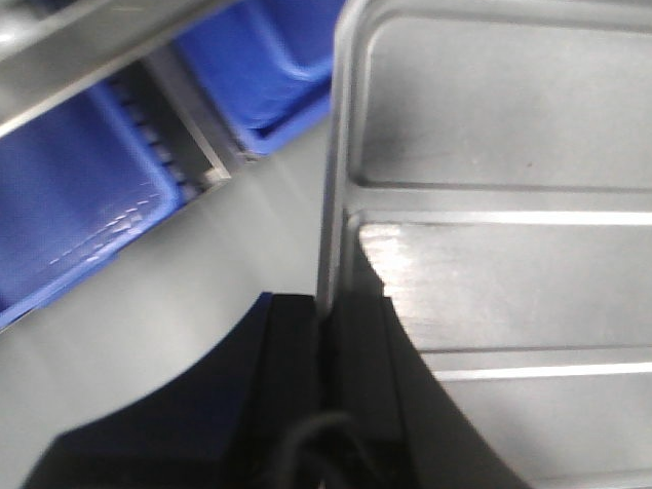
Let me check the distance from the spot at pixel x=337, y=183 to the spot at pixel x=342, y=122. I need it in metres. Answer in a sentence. The straight-line distance between the spot at pixel x=337, y=183 and the spot at pixel x=342, y=122 is 0.015 meters.
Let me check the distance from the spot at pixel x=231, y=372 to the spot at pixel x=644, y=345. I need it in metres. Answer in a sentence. The straight-line distance between the spot at pixel x=231, y=372 and the spot at pixel x=644, y=345 is 0.140 meters.
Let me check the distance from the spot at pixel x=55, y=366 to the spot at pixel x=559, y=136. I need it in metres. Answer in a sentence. The straight-line distance between the spot at pixel x=55, y=366 and the spot at pixel x=559, y=136 is 1.032 meters.
